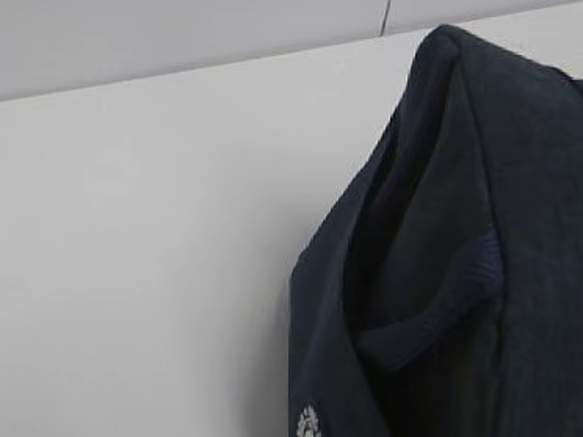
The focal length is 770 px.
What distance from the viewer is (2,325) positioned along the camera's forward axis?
0.425 meters

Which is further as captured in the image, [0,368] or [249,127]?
[249,127]

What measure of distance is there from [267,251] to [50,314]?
0.140 meters

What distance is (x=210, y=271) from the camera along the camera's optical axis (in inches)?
18.68

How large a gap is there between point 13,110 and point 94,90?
64mm

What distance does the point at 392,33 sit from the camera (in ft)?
2.370

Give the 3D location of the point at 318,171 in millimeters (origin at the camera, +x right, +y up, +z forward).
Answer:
(19, 34, 557)

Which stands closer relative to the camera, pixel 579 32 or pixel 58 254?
pixel 58 254

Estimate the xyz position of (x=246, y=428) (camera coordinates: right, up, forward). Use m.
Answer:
(-0.023, -0.110, 0.400)

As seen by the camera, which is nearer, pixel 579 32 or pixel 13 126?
pixel 13 126

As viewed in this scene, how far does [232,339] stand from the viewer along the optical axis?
0.440 meters

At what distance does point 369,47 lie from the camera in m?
0.692

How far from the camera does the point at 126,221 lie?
0.496 m

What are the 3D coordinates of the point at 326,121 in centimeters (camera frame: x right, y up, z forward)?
(2.7, 7.5, 60.4)

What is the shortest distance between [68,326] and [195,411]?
0.090 metres

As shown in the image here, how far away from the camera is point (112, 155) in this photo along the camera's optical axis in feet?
1.773

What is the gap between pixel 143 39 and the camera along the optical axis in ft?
1.961

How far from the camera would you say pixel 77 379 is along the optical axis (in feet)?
1.333

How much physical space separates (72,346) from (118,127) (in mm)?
200

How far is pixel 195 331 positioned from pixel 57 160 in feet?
0.579

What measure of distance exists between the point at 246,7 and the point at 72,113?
0.166 meters
